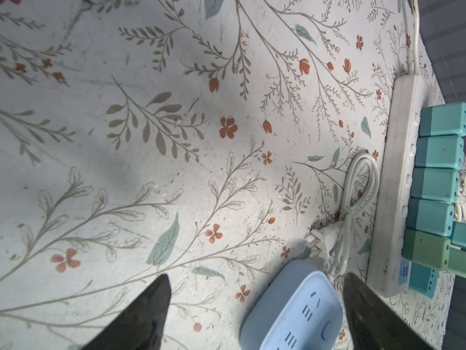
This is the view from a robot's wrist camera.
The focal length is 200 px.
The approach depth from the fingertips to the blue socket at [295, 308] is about 5 cm.
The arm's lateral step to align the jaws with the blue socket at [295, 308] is 4 cm to the right.
